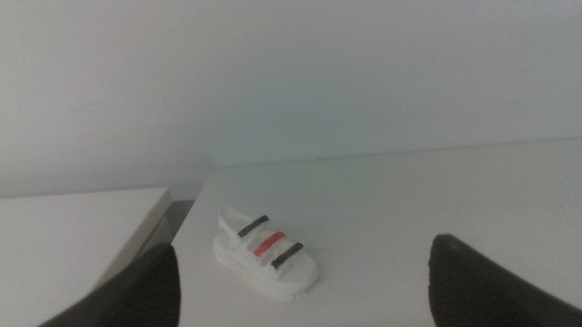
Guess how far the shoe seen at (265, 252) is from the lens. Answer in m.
0.384 metres

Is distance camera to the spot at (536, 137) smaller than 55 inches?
yes

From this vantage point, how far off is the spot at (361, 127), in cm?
63.4 centimetres

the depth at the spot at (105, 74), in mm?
616 millimetres

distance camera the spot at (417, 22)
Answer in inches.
21.9 inches

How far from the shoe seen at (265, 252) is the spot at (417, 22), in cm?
37.8 centimetres

